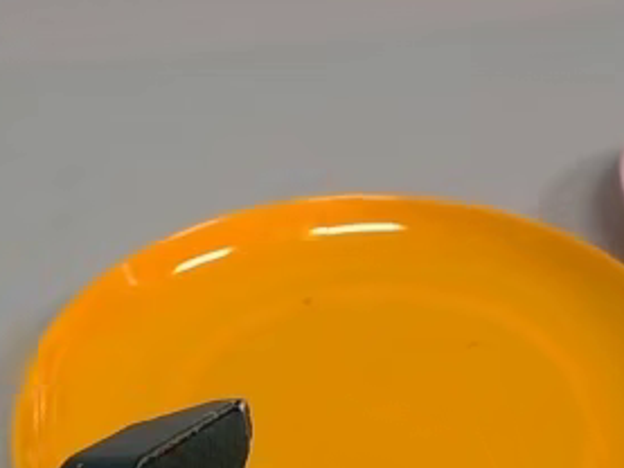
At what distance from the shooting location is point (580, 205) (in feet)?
1.16

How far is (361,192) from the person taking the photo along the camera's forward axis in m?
0.36

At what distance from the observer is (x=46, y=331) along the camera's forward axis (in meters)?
0.27

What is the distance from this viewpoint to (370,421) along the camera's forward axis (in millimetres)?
250

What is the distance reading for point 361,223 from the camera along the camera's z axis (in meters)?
0.33

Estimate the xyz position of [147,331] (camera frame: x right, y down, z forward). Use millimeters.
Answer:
(-49, 31, 282)

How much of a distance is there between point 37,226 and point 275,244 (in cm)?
9.0

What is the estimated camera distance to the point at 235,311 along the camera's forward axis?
293mm

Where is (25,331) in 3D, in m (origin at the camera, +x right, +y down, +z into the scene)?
(-0.087, 0.031, 0.291)

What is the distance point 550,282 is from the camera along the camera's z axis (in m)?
0.30

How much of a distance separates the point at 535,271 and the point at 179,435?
23.4 cm

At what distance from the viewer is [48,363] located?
0.26 m

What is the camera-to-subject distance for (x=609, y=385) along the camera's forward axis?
25.3cm

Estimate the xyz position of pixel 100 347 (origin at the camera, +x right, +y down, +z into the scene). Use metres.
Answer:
(-0.061, 0.034, 0.273)

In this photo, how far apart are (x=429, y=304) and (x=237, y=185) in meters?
0.11
